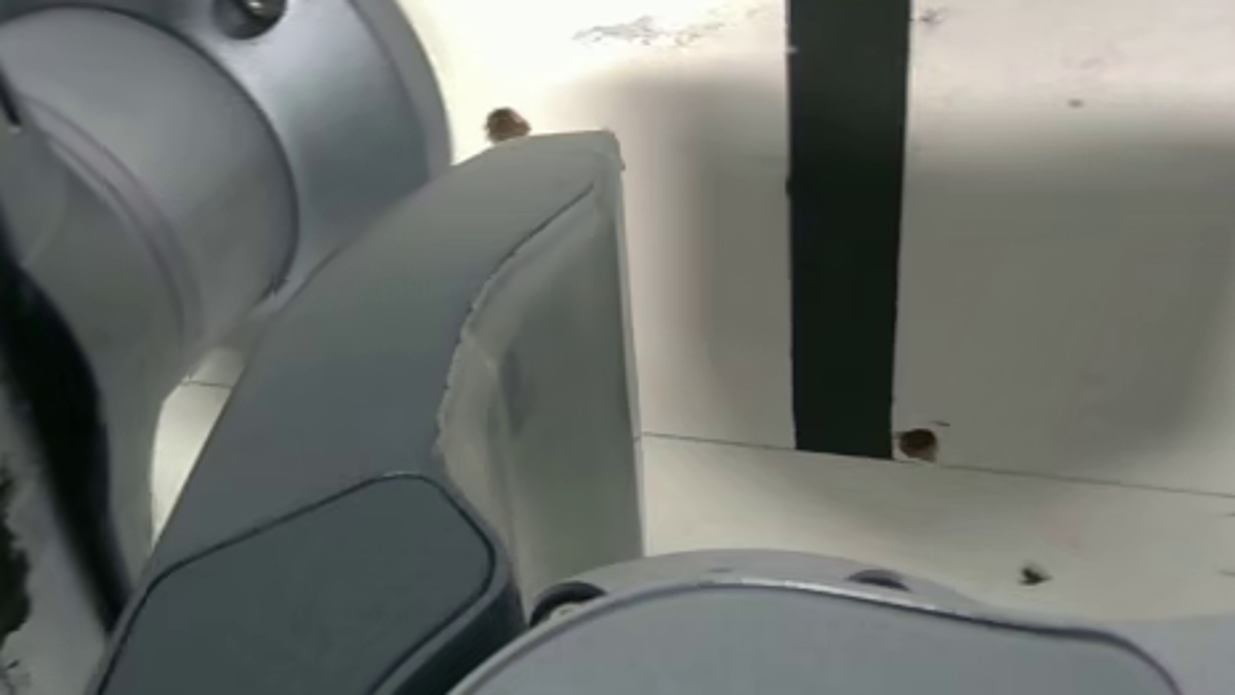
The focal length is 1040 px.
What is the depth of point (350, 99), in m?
0.18
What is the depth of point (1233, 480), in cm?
19.6
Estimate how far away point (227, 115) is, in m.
0.18
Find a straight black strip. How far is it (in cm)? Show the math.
Position in the image: (850, 51)
Edge pixels: (789, 42), (908, 42)
Size in pixels = 908 - 789 = 119 px
Actual size ~ 1.9 cm
Depth = focal length * actual size / size in pixels = 1040 * 1.9 / 119 = 16.6 cm
